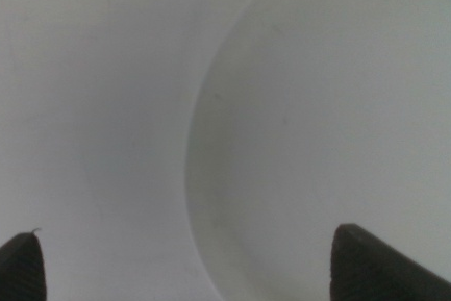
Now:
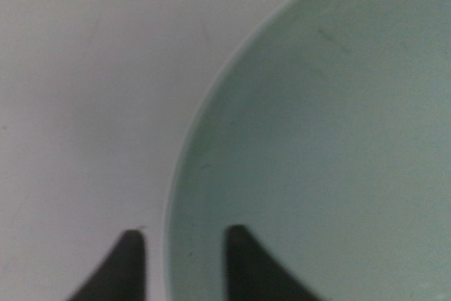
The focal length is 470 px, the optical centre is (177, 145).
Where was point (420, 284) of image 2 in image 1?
out of view
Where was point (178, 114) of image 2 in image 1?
out of view
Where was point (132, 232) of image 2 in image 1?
on the gripper
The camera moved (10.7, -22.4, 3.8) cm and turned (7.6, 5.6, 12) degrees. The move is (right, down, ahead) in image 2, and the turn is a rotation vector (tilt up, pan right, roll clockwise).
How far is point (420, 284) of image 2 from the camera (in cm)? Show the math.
In image 1: out of view, so can't triangulate
Depth ≈ 18.0 cm
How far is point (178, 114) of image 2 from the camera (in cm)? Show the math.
In image 1: out of view, so can't triangulate
Depth ≈ 15.9 cm
